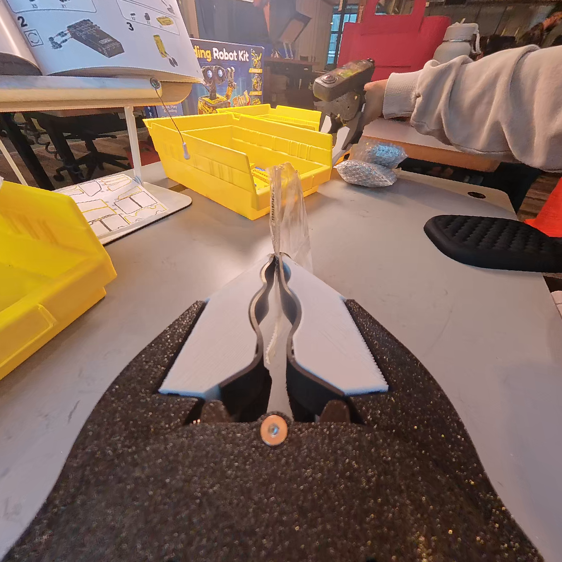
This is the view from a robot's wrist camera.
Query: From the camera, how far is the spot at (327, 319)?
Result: 8.8 centimeters.
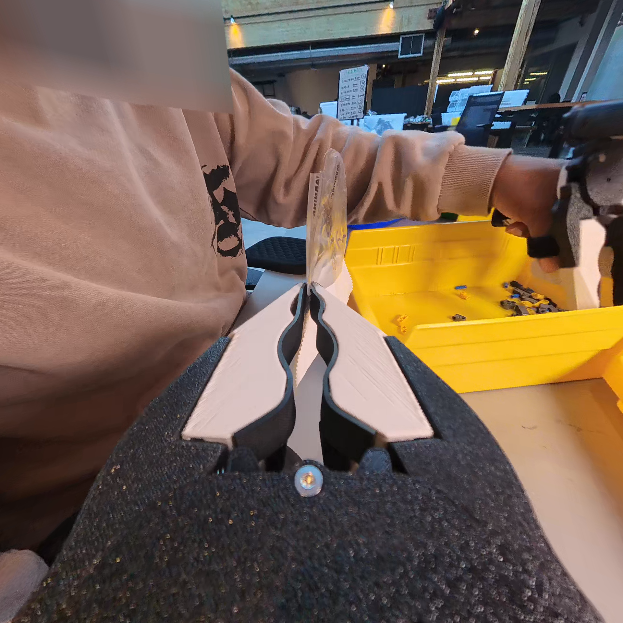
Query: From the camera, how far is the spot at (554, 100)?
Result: 478.9 centimeters.
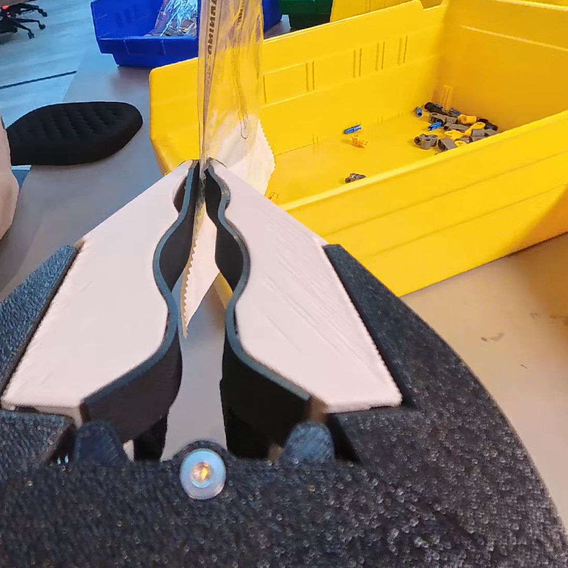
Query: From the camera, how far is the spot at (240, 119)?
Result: 16.4 centimeters.
